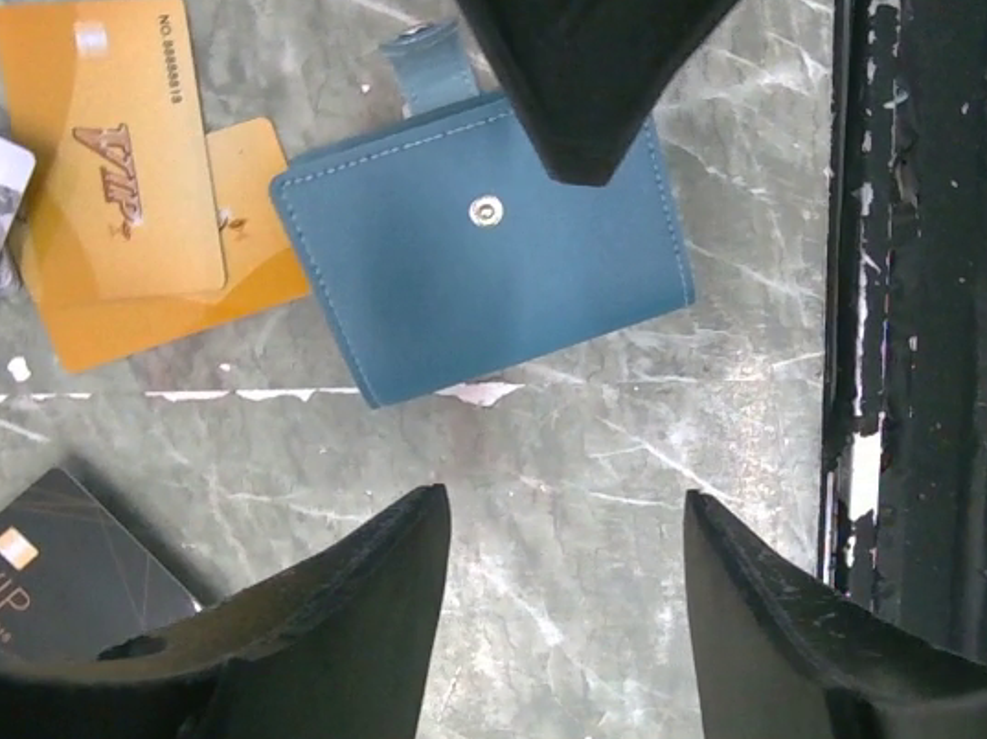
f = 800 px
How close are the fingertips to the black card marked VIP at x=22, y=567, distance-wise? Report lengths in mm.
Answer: 192
